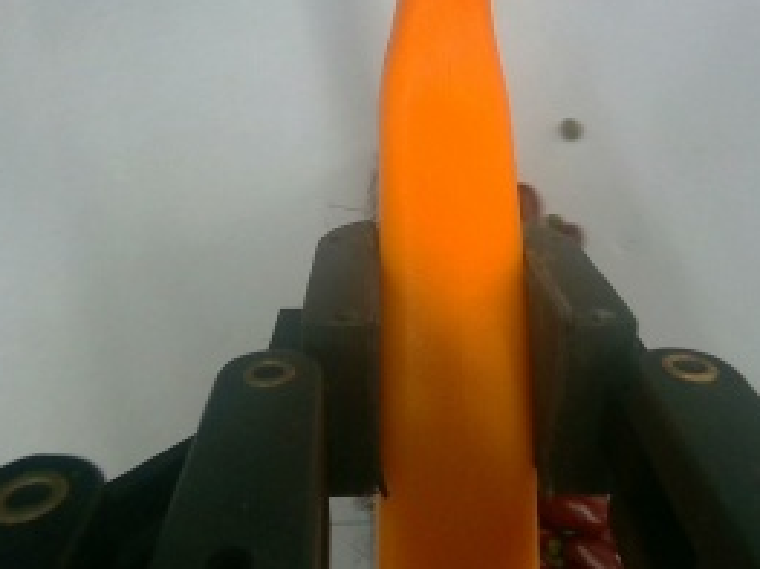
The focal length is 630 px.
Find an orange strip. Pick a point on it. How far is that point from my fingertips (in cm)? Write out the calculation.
Where the fingertips would meet: at (444, 331), depth ≈ 11.2 cm
Orange strip: at (458, 509), depth ≈ 8.5 cm
Ahead = object depth - fingertip depth = 8.5 - 11.2 = -2.7 cm
Right of the fingertips ≈ 0.0 cm
Down from the fingertips ≈ 2.2 cm
Straight-line distance = √(ahead² + right² + down²) = √((-2.7)² + 0.0² + 2.2²) = 3.5 cm
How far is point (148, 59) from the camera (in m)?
0.19
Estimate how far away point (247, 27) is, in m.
0.19
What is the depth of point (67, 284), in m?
0.17
